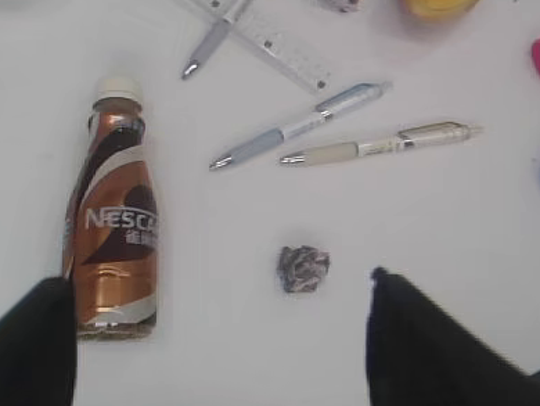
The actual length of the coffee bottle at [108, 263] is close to 6.6 inches.
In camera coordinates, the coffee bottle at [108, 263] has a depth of 15.3 inches.
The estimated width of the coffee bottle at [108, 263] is 2.1 inches.
